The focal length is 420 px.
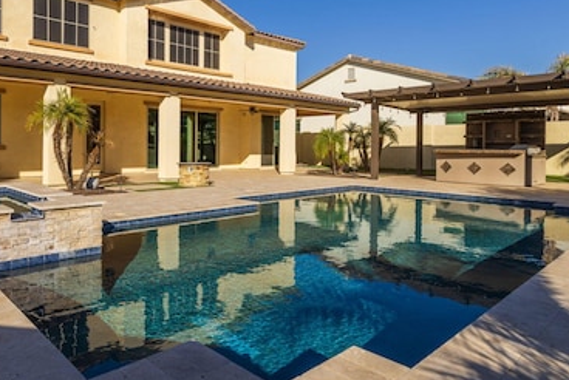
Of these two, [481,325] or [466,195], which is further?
[466,195]

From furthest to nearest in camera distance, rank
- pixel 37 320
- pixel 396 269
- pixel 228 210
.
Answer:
pixel 228 210 → pixel 396 269 → pixel 37 320

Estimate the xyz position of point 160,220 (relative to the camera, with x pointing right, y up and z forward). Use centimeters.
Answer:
(-281, -66, 915)

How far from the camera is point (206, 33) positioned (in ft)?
60.5

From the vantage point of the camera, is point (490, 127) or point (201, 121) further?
point (490, 127)

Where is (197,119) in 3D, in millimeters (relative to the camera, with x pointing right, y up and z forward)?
(-4040, 3233, 18602)

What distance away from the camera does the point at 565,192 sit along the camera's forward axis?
618 inches

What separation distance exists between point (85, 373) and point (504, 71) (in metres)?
36.2

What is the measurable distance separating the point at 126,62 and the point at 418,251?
1267cm

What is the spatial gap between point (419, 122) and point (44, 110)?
16.6 m

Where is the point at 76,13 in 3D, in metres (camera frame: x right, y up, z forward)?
(-7.70, 6.56, 14.17)

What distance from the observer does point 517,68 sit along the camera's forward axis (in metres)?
34.8

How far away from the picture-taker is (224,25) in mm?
18772

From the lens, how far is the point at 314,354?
15.1 ft

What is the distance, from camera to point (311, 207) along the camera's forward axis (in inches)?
503

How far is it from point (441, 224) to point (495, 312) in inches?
256

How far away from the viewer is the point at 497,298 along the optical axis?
20.8 ft

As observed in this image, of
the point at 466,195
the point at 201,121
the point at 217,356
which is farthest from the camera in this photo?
the point at 201,121

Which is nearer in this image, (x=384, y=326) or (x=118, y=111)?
(x=384, y=326)

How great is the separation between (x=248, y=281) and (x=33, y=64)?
29.7 feet

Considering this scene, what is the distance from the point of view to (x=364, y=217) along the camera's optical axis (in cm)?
1200

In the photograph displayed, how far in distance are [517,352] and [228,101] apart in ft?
47.4

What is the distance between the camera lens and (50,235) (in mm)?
6527
